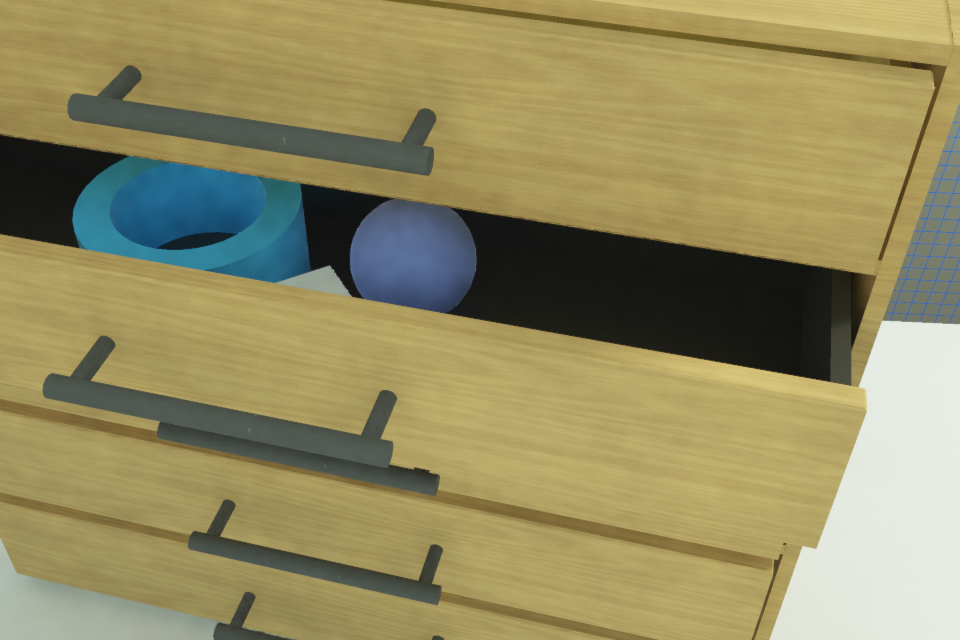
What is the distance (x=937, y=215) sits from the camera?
48.51 inches

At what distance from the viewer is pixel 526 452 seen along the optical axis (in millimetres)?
456

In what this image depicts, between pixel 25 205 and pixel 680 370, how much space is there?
0.40 metres

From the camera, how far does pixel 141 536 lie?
2.301 ft

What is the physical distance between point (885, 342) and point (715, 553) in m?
0.48

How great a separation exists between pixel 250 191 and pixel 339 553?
22.8 centimetres

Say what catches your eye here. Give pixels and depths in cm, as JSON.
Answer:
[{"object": "ball", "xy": [413, 256], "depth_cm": 50.6}]

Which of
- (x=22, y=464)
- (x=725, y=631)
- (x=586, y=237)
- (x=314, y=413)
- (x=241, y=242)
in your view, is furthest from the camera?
(x=22, y=464)

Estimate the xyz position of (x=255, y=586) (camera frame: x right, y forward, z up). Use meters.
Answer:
(-0.145, 0.707, -0.173)

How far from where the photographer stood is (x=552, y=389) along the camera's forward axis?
1.403ft

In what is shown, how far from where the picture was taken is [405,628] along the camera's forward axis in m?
0.70

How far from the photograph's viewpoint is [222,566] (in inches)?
27.60

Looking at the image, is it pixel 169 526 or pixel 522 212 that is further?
pixel 169 526

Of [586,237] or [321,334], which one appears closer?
[321,334]

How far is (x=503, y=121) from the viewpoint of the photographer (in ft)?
1.41

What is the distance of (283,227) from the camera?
527mm

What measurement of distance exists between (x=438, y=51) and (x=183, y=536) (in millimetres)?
411

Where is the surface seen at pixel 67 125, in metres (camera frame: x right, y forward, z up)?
(-0.184, 0.486, 0.087)
